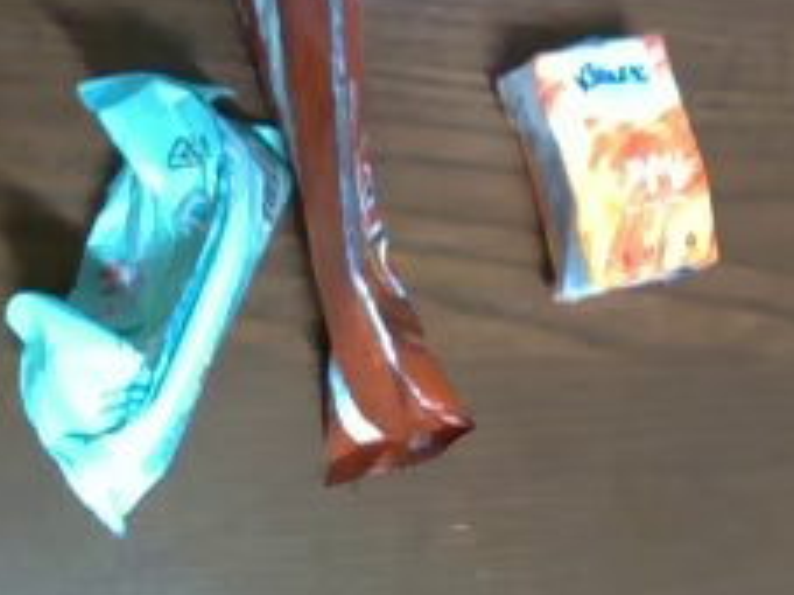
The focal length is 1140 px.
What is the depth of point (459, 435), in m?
0.33
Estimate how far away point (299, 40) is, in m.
0.32
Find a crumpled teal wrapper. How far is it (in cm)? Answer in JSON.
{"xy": [148, 302], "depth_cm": 29.4}
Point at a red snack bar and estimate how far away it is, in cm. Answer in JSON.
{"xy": [337, 169], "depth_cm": 32.1}
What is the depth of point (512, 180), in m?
0.36
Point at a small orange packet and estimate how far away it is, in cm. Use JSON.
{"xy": [613, 162], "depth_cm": 33.6}
